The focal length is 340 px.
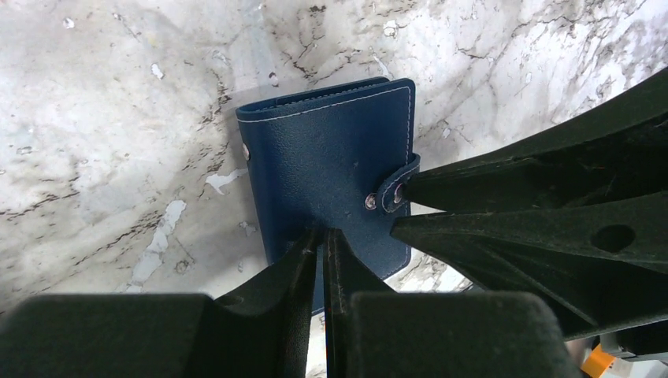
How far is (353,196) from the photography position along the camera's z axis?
152 millimetres

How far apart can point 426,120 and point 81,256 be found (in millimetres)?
166

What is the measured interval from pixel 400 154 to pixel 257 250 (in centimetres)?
7.8

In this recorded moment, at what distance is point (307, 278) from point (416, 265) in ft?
0.464

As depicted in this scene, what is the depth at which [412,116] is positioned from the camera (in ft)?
0.500

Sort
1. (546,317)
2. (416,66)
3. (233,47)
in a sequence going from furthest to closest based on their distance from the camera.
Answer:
(416,66) → (233,47) → (546,317)

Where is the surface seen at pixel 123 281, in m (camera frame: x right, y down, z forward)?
(-0.080, 0.033, 0.126)

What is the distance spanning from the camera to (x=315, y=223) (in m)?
0.147

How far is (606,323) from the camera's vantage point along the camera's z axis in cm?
11.3

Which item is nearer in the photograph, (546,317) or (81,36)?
(546,317)

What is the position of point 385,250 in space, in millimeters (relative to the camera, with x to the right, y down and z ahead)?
(25, 29, 176)

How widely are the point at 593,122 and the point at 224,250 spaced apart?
14.6cm

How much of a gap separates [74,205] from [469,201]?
5.91 inches

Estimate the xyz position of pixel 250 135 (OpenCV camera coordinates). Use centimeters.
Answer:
(-3.1, -2.1, 12.1)

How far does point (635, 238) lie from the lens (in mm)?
87

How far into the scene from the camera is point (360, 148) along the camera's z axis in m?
0.144

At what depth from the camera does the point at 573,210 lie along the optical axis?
10.3cm

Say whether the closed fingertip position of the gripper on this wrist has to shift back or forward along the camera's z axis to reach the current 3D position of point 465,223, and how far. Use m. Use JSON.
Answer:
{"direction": "back", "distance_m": 0.024}

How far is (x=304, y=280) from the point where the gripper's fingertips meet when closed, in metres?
0.048

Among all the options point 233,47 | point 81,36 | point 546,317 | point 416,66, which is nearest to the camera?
point 546,317

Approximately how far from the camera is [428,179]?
5.94 inches

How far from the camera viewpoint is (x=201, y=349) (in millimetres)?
34

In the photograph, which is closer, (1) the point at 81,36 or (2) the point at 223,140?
(1) the point at 81,36

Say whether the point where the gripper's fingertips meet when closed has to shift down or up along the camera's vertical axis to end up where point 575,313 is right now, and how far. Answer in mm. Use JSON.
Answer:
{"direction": "down", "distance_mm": 26}

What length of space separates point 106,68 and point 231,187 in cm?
5.7

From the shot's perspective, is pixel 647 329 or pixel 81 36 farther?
pixel 647 329

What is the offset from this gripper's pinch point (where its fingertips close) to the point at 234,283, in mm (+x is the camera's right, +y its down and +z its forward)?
(-39, 22, 5)
